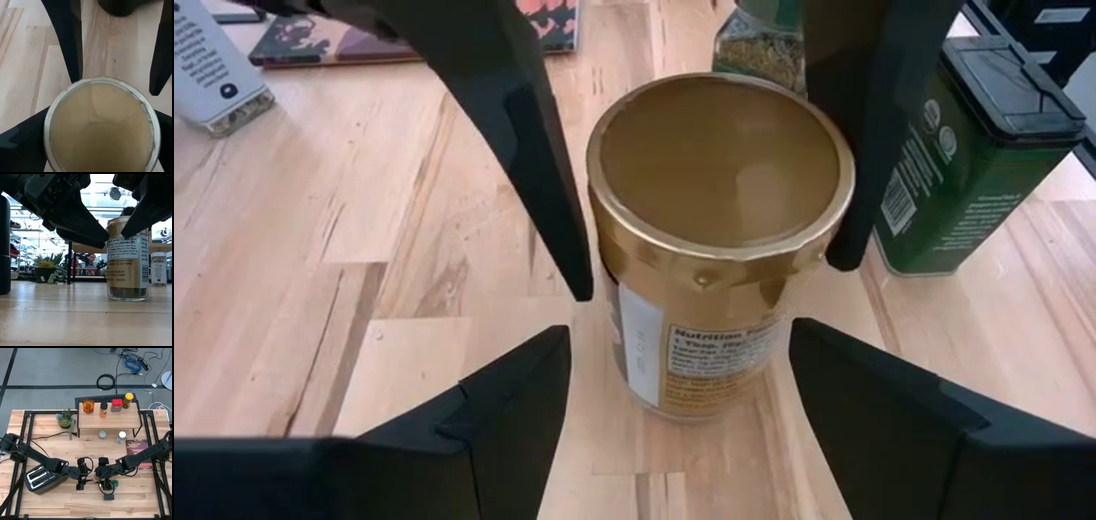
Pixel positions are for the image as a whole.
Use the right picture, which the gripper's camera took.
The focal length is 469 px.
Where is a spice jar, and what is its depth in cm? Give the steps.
Position in the image: (715, 188)
Edges: (702, 71), (755, 373)
Size in pixels = √((755 - 702)² + (373 - 71)²) = 307 px
True size ≈ 7.7 cm
Depth = focal length · true size / size in pixels = 469 · 7.7 / 307 = 11.8 cm
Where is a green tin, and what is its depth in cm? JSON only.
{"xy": [959, 159], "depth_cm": 16.8}
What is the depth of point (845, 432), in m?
0.08
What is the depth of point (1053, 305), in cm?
20.3
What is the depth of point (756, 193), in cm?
10.5
